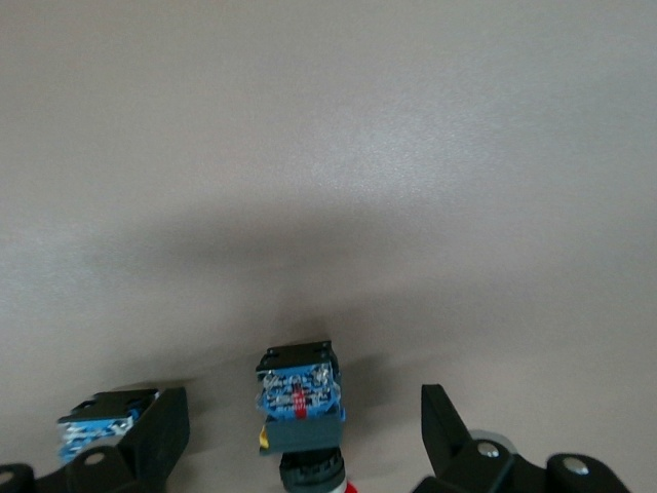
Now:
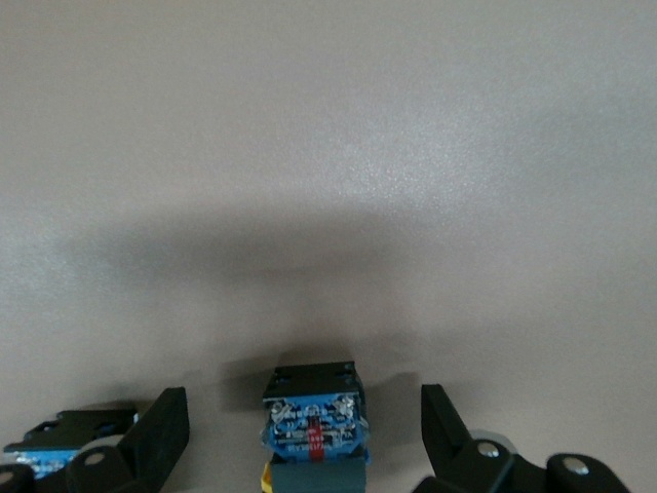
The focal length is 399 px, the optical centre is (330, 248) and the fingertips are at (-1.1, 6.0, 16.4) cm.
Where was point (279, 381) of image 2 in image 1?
[270, 358]
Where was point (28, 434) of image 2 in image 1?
[74, 410]
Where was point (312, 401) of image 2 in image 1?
[294, 371]
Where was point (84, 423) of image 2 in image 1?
[117, 400]
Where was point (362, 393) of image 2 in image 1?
[336, 364]
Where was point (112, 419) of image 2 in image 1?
[139, 396]
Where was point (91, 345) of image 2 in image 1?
[117, 339]
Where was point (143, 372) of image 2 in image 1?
[160, 358]
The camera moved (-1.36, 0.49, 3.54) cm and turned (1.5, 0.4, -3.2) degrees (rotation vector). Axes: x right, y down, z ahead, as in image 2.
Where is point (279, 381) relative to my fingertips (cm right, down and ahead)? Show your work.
In image 1: (270, 358)
Lens distortion: small
Without the rotation = (270, 358) rotated by (-1.5, -0.4, 3.2) degrees = (260, 366)
Disparity in x = 260 - 279 = -19 px
Pixels from centre = 260 - 330 = -70 px
Depth = (focal length * move right - pixels from centre * move ahead) / disparity = (399 * (-1.36) - (-70) * 3.54) / (-19) = (-542.64 - (-247.8)) / (-19) = -294.84 / (-19) = 15.5 cm
Right of the camera = (x - centre x) * depth / focal length = (279 - 330) * 15.5 / 399 = -2.0 cm
Down from the camera = (y - centre y) * depth / focal length = (381 - 248) * 15.5 / 399 = 5.2 cm
From the fingertips = (right, down, depth) - fingertips = (-2.0, 5.2, 15.5) - (-1.1, 6.0, 16.4) = (-0.9, -0.8, -0.9) cm
Is that point where the fingertips would close? yes
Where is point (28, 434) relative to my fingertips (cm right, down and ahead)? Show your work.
In image 1: (74, 410)
Lens distortion: small
Without the rotation = (74, 410) rotated by (-1.5, -0.4, 3.2) degrees = (58, 408)
Disparity in x = 58 - 28 = 30 px
Pixels from centre = 58 - 330 = -272 px
Depth = (focal length * move right - pixels from centre * move ahead) / disparity = (399 * (-1.36) - (-272) * 3.54) / 30 = (-542.64 - (-962.88)) / 30 = 420.24 / 30 = 14.0 cm
Right of the camera ≈ -10.8 cm
Down from the camera ≈ 6.6 cm
From the fingertips = (right, down, depth) - fingertips = (-10.8, 6.6, 14.0) - (-1.1, 6.0, 16.4) = (-9.7, 0.6, -2.4) cm
Is that point where the fingertips would close? no
